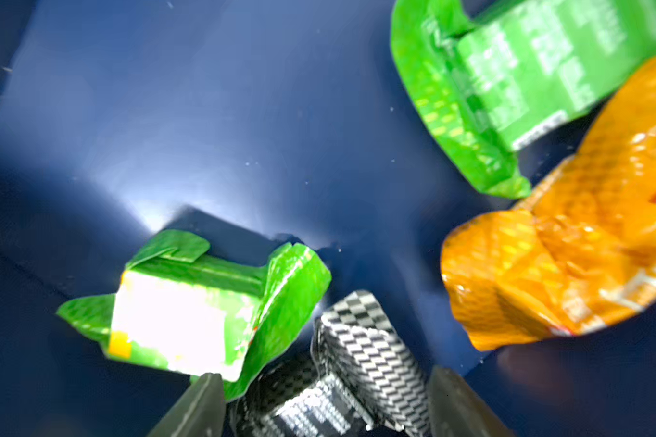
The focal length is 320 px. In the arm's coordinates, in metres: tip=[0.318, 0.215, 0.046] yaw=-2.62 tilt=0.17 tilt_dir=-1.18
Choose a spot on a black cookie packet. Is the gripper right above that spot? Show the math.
Black cookie packet: pixel (372, 351)
Going straight down, the gripper lands at: (324, 355)
Error right in the picture ~ 0.016 m
Error up in the picture ~ 0.005 m
Picture right, in the arm's axes = (cos(yaw), sin(yaw)) = (cos(-2.62), sin(-2.62)) = (-0.867, -0.498)
Picture up, in the arm's axes = (-sin(yaw), cos(yaw)) = (0.498, -0.867)
Move = error right * picture right + error up * picture up = 0.016 * (-0.867, -0.498) + 0.005 * (0.498, -0.867) = (-0.011, -0.012) m
Target = tip + move = (0.318, 0.215) + (-0.011, -0.012) = (0.307, 0.203) m
Length of the move = sqrt((-0.011)**2 + (-0.012)**2) = 0.016 m
Lined up (within 0.02 m)? 0.016 < 0.02, so yes
